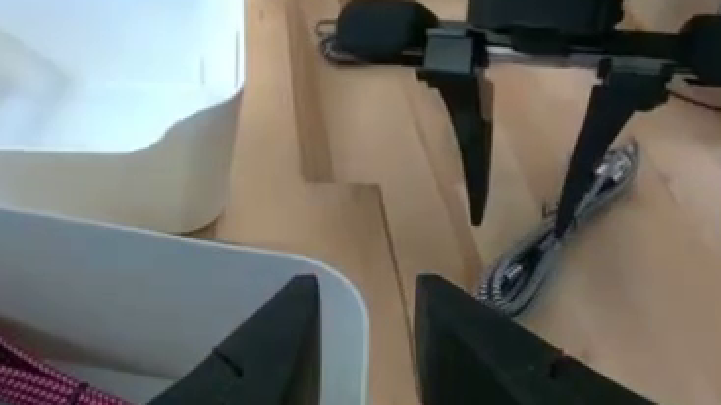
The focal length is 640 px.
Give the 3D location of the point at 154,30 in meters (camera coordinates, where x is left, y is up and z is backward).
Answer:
(0.125, 0.103, -0.372)

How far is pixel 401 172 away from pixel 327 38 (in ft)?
0.462

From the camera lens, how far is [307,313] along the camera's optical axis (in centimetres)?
8.9

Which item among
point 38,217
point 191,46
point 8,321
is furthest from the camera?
point 191,46

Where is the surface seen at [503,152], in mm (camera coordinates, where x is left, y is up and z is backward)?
(-89, 32, -410)

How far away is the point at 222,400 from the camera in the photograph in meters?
0.064

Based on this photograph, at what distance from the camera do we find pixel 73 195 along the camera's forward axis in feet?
0.898

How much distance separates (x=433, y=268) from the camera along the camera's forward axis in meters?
0.329

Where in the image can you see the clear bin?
(71, 254)

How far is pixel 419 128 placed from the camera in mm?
414

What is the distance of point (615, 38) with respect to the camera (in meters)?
0.276

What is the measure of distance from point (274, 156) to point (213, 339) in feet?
0.517

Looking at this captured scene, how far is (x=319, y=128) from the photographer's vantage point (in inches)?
15.66

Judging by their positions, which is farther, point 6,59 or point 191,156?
point 6,59

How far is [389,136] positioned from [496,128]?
7.5 cm

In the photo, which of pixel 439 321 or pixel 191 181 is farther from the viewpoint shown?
pixel 191 181

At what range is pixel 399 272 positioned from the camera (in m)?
0.324

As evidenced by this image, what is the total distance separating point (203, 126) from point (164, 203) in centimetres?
4.7
